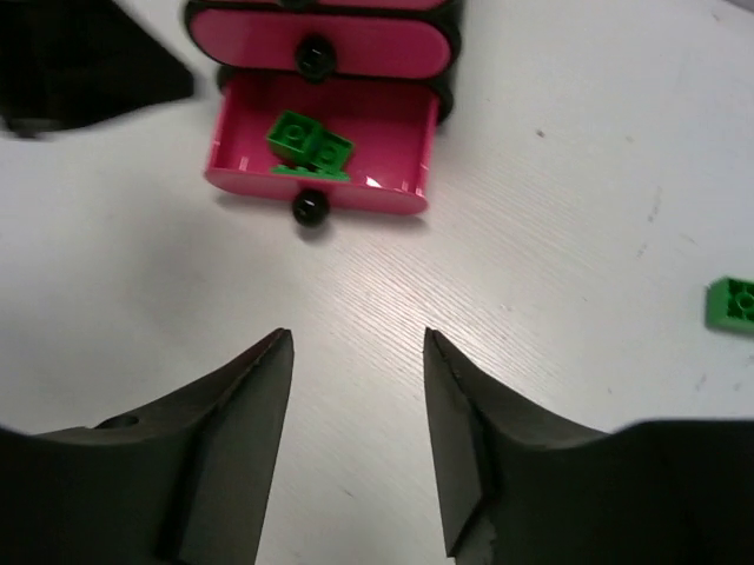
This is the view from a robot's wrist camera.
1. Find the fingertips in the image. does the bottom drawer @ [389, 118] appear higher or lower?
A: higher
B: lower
A: higher
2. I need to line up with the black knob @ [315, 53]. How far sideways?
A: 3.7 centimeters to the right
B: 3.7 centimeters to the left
B: 3.7 centimeters to the left
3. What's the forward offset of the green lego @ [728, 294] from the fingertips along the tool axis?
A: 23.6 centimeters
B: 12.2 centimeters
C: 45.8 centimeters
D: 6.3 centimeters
B: 12.2 centimeters
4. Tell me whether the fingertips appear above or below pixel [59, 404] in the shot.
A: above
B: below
A: above
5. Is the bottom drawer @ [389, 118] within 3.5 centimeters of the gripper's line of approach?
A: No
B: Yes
A: No
